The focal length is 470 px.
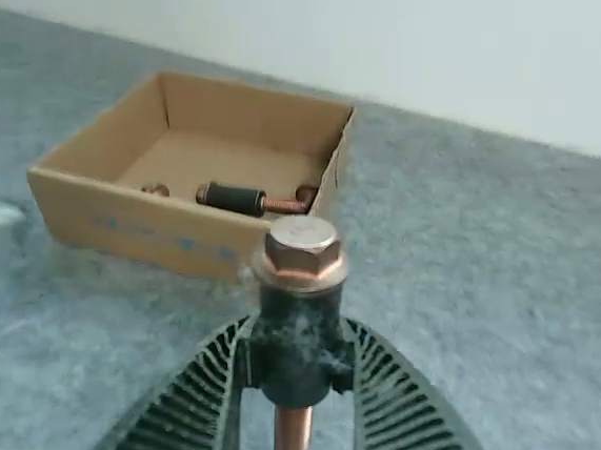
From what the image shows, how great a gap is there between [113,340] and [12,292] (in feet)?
0.219

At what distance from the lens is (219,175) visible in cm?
35.1

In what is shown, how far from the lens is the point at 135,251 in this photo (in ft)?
0.885

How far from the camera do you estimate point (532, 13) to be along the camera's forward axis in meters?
0.369

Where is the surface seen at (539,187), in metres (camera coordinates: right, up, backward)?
(0.188, 0.029, -0.366)

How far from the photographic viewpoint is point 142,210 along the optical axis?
0.802ft

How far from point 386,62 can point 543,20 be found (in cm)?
13.1

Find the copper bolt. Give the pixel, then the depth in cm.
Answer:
[303,252], 9.3 cm

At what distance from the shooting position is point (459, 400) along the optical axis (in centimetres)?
22.3

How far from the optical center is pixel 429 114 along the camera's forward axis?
44.7cm

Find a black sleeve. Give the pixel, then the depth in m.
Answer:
(293, 318), 0.100 m

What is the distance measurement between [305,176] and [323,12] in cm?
17.3

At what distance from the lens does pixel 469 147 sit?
40.6 centimetres

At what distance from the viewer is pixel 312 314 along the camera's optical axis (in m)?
0.100

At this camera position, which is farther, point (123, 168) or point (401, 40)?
point (401, 40)

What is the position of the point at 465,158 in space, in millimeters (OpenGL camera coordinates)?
(138, 56, -391)

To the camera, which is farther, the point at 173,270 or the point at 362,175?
the point at 362,175

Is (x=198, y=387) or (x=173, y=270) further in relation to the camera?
(x=173, y=270)

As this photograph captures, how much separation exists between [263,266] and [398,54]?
1.245 feet
